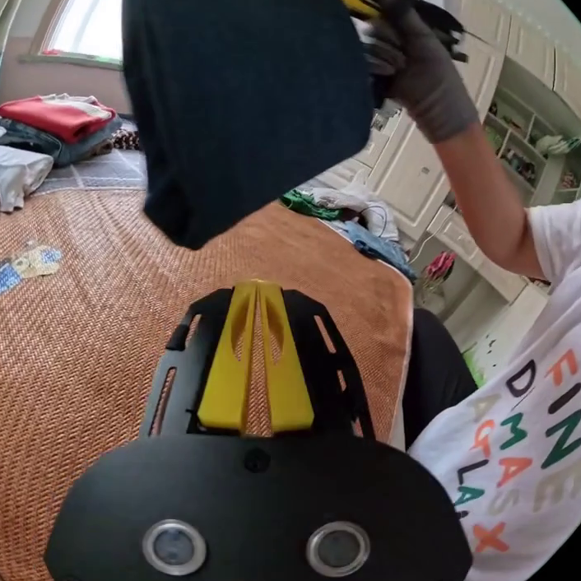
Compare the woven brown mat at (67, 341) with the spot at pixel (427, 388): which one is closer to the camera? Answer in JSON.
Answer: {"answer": "woven brown mat at (67, 341)"}
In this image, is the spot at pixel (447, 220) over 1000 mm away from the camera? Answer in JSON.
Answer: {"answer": true}
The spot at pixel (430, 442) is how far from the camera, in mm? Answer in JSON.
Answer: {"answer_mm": 413}
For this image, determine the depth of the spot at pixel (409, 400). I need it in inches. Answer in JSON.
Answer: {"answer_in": 22.3}
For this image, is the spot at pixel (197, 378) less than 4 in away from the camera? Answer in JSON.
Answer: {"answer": true}
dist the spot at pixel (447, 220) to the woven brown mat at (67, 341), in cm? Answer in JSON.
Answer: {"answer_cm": 200.1}
